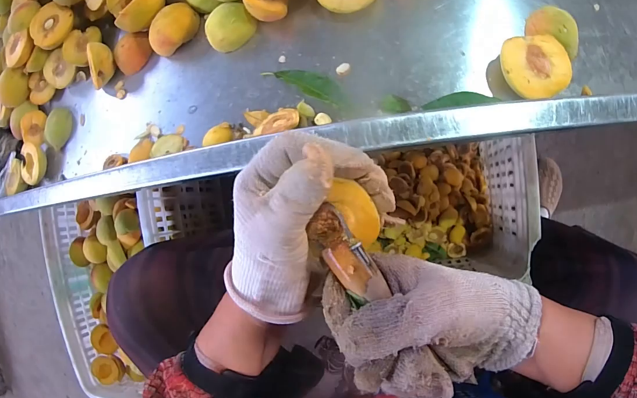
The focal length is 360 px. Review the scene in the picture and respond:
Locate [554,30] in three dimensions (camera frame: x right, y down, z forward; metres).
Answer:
(0.215, -0.157, 0.249)

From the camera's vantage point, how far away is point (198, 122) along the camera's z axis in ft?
1.187

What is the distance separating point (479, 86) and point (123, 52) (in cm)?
40.8

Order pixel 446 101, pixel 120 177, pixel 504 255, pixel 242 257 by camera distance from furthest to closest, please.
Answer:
pixel 504 255
pixel 120 177
pixel 446 101
pixel 242 257

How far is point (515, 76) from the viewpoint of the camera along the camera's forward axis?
25.7cm

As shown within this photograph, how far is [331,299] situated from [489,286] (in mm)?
94

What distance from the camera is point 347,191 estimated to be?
20.1 centimetres

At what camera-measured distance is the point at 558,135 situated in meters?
0.609

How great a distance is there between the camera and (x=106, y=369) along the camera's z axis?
64.6 centimetres

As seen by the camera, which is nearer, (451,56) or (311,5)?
(451,56)

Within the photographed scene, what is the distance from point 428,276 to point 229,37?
29.9 centimetres

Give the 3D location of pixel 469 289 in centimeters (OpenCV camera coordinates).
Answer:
(8.5, 5.2, 18.6)

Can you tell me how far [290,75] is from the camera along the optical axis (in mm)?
336

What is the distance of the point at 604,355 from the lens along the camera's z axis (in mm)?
164

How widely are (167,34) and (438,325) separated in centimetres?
38.1

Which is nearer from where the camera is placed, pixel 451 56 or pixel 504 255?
pixel 451 56

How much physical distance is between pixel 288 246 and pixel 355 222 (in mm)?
43

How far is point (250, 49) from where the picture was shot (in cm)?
35.0

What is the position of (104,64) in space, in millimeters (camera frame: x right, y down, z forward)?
(-275, -165, 368)

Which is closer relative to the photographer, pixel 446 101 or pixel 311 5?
pixel 446 101

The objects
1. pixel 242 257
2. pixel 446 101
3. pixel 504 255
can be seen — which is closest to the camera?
pixel 242 257

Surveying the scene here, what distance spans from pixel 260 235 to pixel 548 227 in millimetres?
456

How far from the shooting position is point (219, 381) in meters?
0.229
